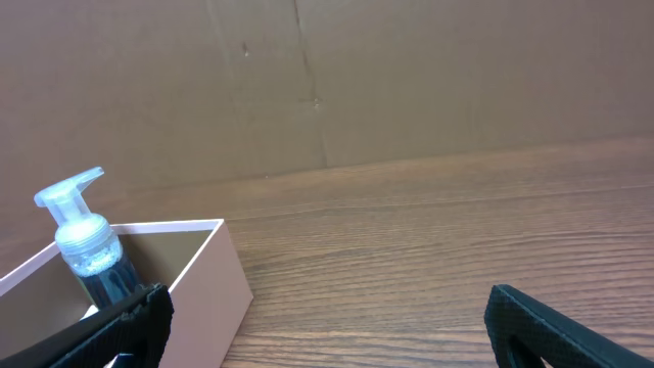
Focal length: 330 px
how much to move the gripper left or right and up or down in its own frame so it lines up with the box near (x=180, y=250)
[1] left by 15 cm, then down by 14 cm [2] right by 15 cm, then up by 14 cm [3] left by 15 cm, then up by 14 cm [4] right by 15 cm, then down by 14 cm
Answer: 1
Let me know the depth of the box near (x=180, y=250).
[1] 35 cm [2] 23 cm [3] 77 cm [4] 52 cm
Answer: 1
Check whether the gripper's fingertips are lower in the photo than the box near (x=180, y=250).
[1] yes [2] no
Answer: 1
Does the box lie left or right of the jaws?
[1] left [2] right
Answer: 1
